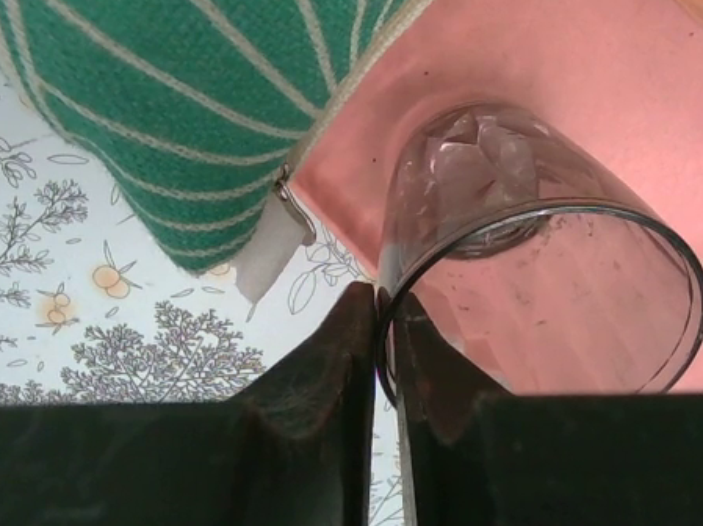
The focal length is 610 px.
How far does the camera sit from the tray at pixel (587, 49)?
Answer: The z-distance from the camera to the tray at pixel (587, 49) is 17.6cm.
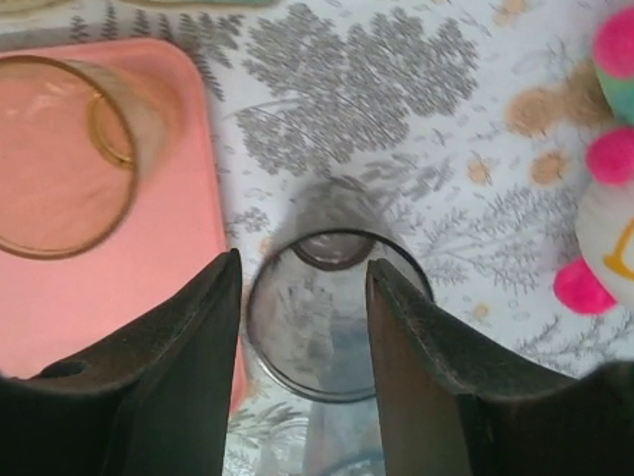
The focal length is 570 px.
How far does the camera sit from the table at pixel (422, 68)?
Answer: The z-distance from the camera to the table at pixel (422, 68) is 34.7cm.
